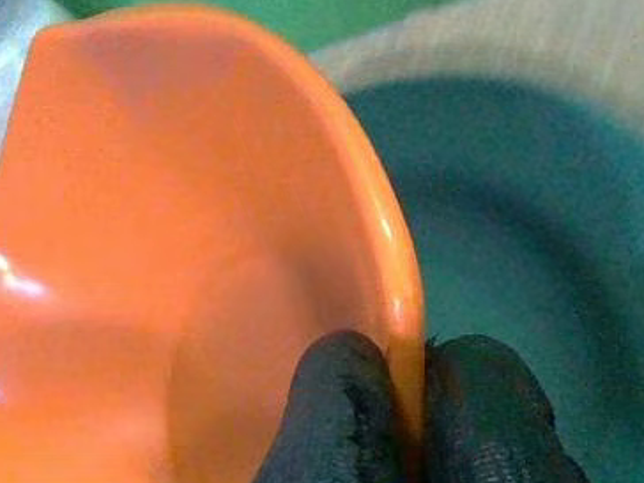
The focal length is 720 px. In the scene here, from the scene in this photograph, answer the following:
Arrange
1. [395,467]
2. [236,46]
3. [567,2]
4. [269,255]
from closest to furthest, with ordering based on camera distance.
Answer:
[395,467]
[236,46]
[269,255]
[567,2]

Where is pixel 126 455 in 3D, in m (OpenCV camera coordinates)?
(-0.054, 0.059, 0.197)

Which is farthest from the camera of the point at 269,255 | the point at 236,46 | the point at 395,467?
the point at 269,255

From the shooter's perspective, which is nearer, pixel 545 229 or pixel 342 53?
pixel 545 229

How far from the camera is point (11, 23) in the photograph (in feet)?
1.010

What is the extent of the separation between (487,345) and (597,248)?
9.6 centimetres

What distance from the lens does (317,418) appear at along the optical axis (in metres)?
0.073

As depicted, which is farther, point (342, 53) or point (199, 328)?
point (342, 53)

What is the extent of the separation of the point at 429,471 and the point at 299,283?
0.080 metres

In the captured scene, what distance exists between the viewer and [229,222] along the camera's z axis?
16.8 centimetres

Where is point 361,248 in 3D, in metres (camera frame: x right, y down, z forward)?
(0.005, 0.001, 0.096)

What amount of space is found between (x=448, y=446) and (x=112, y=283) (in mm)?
147

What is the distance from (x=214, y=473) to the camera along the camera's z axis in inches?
7.11

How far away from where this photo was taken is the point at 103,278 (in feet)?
0.652

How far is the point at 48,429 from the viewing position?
201mm

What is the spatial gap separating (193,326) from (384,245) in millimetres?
109

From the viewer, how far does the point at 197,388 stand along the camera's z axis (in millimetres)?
187

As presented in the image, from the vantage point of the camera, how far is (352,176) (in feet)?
0.307

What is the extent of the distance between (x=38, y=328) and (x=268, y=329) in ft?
0.257

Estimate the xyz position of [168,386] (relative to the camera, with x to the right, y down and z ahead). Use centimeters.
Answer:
(-4.2, 4.0, 19.5)

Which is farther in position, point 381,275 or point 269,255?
point 269,255

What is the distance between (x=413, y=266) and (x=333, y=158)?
0.020 m

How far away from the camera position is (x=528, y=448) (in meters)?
0.066
